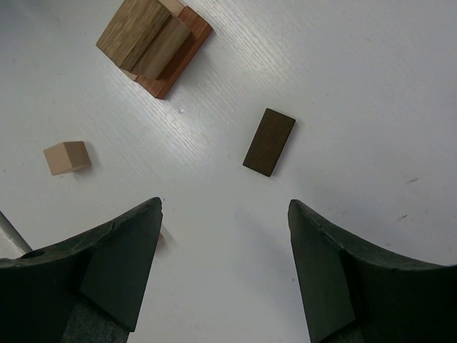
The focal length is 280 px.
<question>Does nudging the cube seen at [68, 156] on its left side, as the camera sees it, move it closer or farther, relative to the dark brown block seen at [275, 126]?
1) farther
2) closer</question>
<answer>2</answer>
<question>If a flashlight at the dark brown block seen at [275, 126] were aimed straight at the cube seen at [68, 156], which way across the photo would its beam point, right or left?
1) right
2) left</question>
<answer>2</answer>
